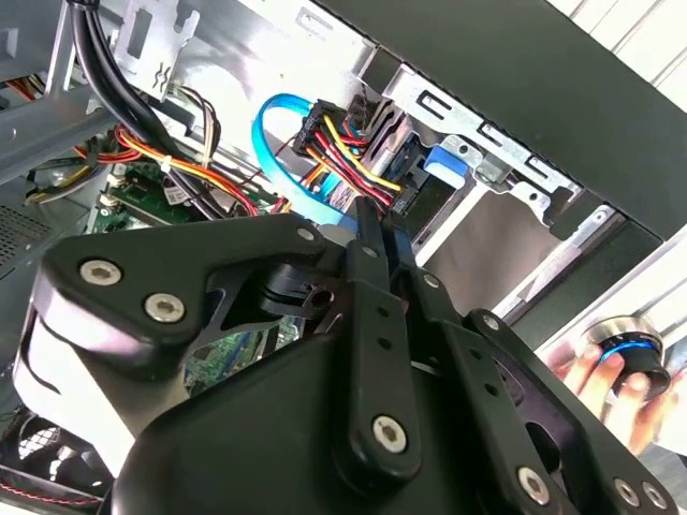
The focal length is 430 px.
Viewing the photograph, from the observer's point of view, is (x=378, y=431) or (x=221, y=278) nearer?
(x=378, y=431)

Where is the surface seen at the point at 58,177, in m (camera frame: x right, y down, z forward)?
(-0.223, -0.061, 0.329)

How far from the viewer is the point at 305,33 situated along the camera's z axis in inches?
5.29

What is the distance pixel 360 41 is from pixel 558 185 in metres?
0.09

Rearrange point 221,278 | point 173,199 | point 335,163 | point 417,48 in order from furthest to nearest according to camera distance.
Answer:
point 173,199, point 335,163, point 417,48, point 221,278

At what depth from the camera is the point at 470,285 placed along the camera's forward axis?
0.874 ft

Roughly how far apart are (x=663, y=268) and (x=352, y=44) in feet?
1.22

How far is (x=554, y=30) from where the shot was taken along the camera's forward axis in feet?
0.41

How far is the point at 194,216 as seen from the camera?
32.4 centimetres

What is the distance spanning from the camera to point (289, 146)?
0.33m

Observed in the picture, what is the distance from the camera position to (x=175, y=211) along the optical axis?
12.61 inches

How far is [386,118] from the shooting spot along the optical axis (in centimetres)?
22.5

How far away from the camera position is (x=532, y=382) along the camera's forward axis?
0.331 feet

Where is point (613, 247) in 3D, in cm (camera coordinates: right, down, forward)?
(10.4, -0.3, 16.2)

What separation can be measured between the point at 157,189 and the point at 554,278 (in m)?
0.28

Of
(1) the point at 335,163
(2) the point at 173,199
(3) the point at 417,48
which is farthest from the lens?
(2) the point at 173,199

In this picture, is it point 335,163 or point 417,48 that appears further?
point 335,163

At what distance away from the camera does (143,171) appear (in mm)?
328

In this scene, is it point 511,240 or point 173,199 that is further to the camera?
point 173,199

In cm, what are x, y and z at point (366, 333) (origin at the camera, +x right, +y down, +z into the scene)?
(0.5, 1.5, 8.4)

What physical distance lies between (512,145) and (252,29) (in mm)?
214

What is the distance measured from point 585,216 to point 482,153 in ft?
0.15

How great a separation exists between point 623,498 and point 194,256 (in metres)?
0.09
